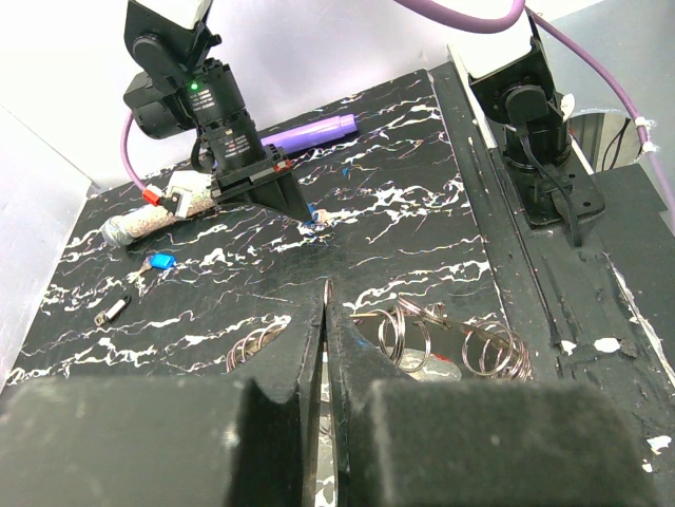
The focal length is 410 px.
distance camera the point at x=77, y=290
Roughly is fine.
It's about 67 cm away.

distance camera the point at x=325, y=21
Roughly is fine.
It's about 60 cm away.

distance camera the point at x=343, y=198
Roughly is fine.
It's about 55 cm away.

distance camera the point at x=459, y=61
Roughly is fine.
It's about 61 cm away.

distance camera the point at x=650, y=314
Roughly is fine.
It's about 33 cm away.

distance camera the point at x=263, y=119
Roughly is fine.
It's about 74 cm away.

